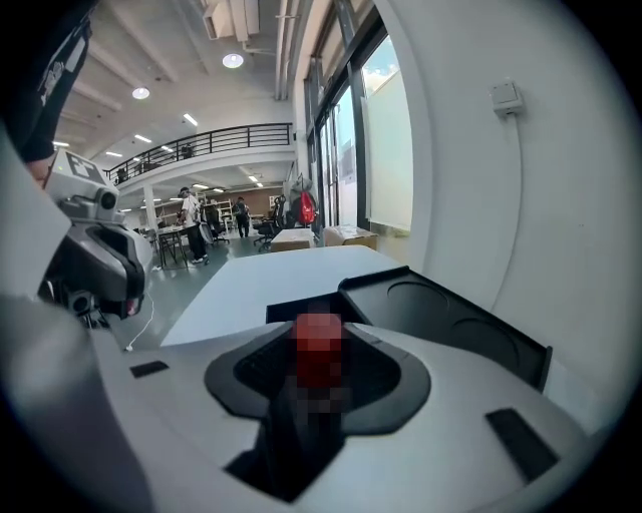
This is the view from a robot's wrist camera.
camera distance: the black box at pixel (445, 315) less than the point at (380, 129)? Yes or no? Yes.
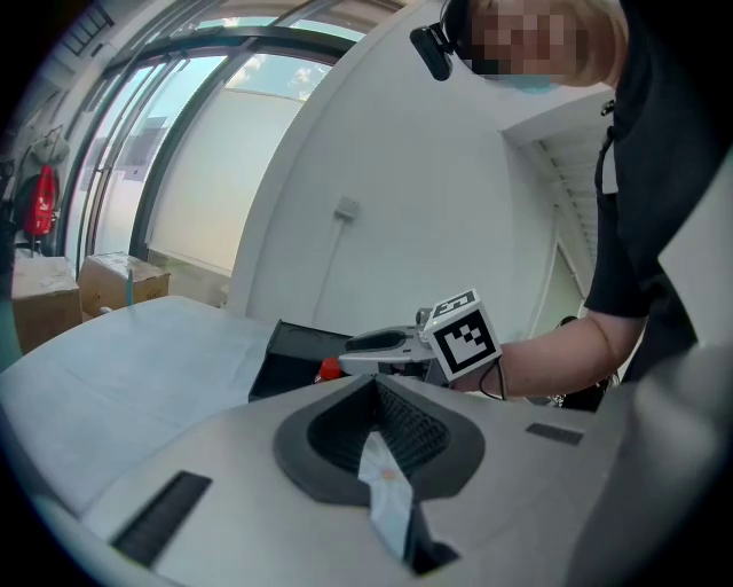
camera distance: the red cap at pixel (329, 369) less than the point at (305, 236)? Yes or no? Yes.
